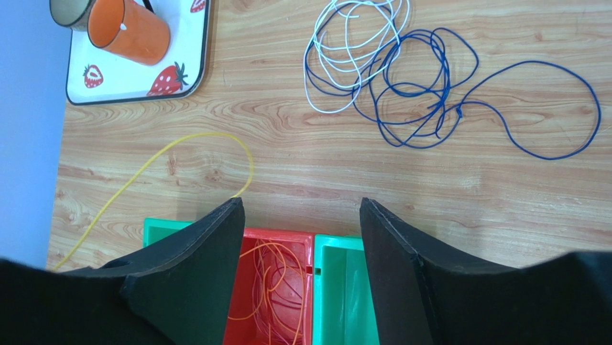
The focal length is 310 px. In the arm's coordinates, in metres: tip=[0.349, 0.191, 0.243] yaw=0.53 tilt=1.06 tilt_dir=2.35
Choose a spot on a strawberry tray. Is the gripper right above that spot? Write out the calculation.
Strawberry tray: at (205, 58)
Going straight down, the gripper lands at: (384, 208)
Offset right in the picture ≈ -0.254 m
Offset up in the picture ≈ 0.228 m
Picture right, in the arm's axes = (cos(yaw), sin(yaw)) = (cos(0.53), sin(0.53)) = (0.863, 0.506)
Picture up, in the arm's axes = (-sin(yaw), cos(yaw)) = (-0.506, 0.863)
Move = offset right × picture right + offset up × picture up = -0.254 × (0.863, 0.506) + 0.228 × (-0.506, 0.863) = (-0.335, 0.068) m
Goal = tip + move = (0.349, 0.191) + (-0.335, 0.068) = (0.014, 0.259) m
Distance to move = √((-0.335)² + 0.068²) = 0.342 m
Lined up (within 0.02 m)? 0.342 ≥ 0.02, so no
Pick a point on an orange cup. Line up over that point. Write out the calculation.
Orange cup: at (132, 32)
Going straight down, the gripper lands at: (384, 208)
Offset right in the picture ≈ -0.340 m
Offset up in the picture ≈ 0.259 m
Picture right, in the arm's axes = (cos(yaw), sin(yaw)) = (cos(0.53), sin(0.53)) = (0.863, 0.506)
Picture up, in the arm's axes = (-sin(yaw), cos(yaw)) = (-0.506, 0.863)
Move = offset right × picture right + offset up × picture up = -0.340 × (0.863, 0.506) + 0.259 × (-0.506, 0.863) = (-0.424, 0.051) m
Goal = tip + move = (0.349, 0.191) + (-0.424, 0.051) = (-0.075, 0.242) m
Distance to move = √((-0.424)² + 0.051²) = 0.427 m
Lined up to begin with (within 0.02 m)? 0.427 ≥ 0.02, so no
